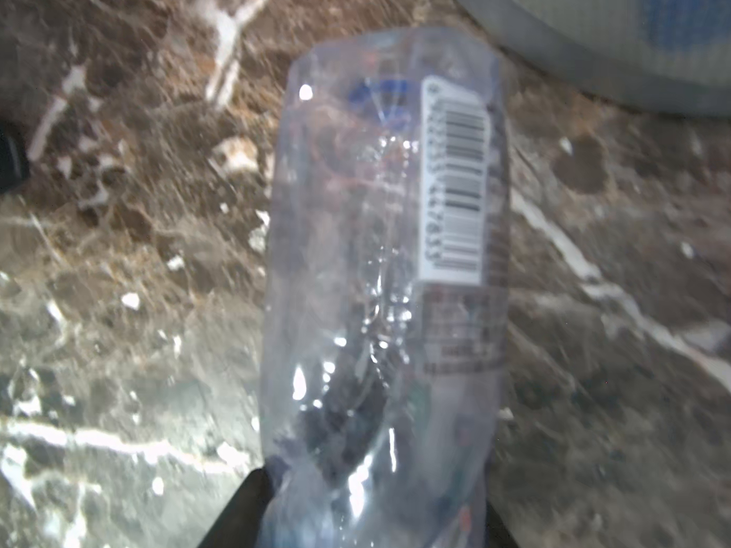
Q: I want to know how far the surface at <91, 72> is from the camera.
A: ~125 millimeters
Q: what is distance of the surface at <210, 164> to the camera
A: ~121 millimeters
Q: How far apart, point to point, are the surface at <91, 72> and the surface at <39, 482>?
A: ~138 millimeters
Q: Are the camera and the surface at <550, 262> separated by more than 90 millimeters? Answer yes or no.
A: yes
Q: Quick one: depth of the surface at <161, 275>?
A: ~120 millimeters
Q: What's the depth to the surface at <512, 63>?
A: ~117 millimeters
